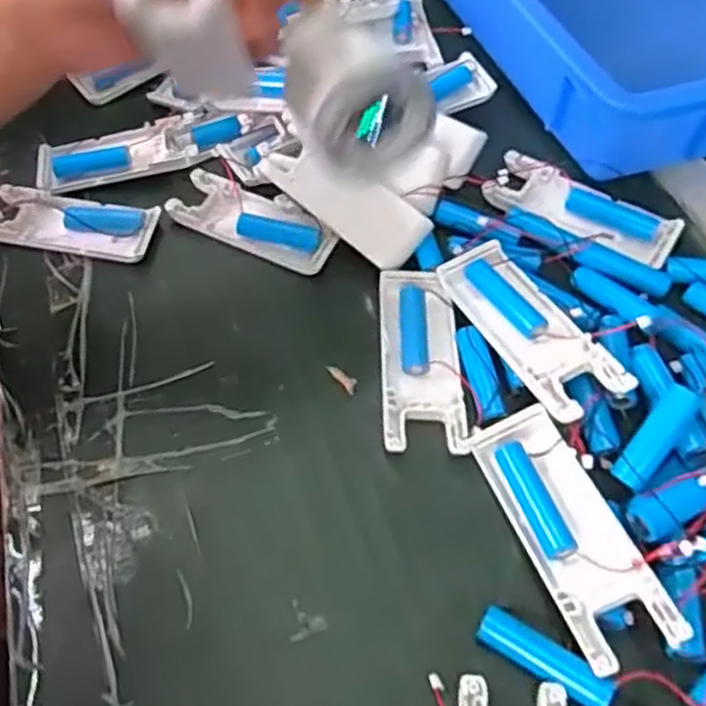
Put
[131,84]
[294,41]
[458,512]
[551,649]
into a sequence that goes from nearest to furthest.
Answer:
[294,41]
[551,649]
[458,512]
[131,84]

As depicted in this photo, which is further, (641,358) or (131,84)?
(131,84)

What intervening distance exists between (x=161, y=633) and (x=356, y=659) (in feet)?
0.27

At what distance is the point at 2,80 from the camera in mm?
277

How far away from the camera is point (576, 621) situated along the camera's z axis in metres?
0.34

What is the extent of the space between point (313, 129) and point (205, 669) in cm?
23.2

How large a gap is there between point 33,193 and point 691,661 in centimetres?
40.7

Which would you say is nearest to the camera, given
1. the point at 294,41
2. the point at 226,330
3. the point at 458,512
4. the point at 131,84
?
the point at 294,41

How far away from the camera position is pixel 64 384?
390 mm

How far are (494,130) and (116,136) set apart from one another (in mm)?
247

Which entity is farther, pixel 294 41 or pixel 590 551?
pixel 590 551

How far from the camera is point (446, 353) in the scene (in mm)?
405

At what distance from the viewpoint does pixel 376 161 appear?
349 millimetres

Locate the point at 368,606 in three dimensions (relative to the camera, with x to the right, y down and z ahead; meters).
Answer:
(0.004, 0.105, 0.350)

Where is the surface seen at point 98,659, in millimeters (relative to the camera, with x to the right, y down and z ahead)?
(-107, 125, 328)

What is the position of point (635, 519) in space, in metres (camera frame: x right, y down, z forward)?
(0.116, 0.066, 0.356)

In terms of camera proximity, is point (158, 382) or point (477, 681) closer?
point (477, 681)

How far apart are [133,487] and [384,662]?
0.437 ft

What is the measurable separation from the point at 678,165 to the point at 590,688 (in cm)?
30.6

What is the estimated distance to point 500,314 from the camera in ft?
1.35

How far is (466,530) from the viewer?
37.0 cm

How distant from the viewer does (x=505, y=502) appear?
37.4 cm

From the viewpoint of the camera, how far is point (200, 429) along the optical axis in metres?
0.39
